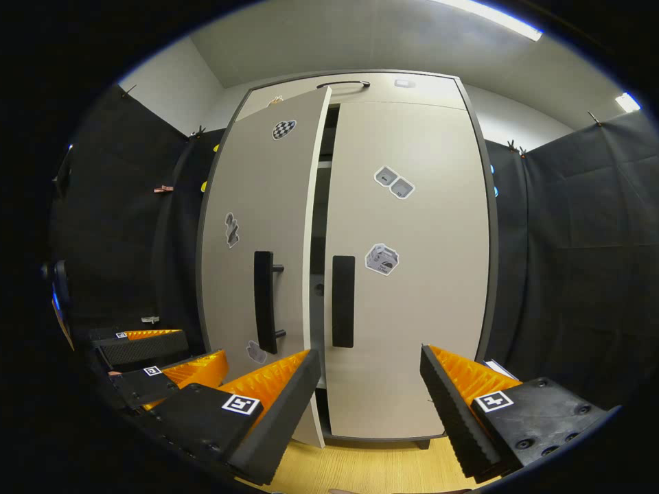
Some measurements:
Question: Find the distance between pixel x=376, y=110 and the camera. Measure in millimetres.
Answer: The distance from the camera to pixel x=376, y=110 is 302 millimetres.

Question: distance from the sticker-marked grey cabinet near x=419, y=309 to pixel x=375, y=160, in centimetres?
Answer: From the sticker-marked grey cabinet near x=419, y=309 to pixel x=375, y=160 it is 25.2 centimetres.

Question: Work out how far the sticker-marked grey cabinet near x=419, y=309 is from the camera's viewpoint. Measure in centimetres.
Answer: The depth of the sticker-marked grey cabinet near x=419, y=309 is 27.2 centimetres.

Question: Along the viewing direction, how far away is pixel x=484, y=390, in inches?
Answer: In camera coordinates, pixel x=484, y=390 has a depth of 2.3 inches.

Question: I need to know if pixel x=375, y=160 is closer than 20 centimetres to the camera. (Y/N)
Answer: N

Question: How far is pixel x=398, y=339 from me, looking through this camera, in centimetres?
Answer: From the viewpoint of this photo, pixel x=398, y=339 is 27.3 centimetres away.

